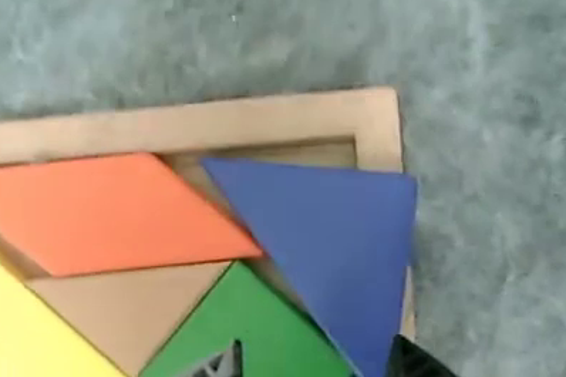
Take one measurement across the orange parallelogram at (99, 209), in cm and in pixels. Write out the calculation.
Real size ≈ 2.5 cm
Opposite edges: (94, 156), (105, 271)
Size in the image = √((105 - 94)² + (271 - 156)²) = 116 px
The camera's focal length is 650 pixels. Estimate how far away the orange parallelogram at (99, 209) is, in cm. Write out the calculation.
Distance from the camera = focal length · real size / size in the image = 650 · 2.5 / 116 = 14.0 cm
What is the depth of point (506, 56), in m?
0.143
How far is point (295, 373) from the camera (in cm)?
14.0
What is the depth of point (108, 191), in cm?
14.2
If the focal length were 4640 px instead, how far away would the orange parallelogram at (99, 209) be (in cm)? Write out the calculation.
Distance from the camera = focal length · real size / size in the image = 4640 · 2.5 / 116 = 100.0 cm
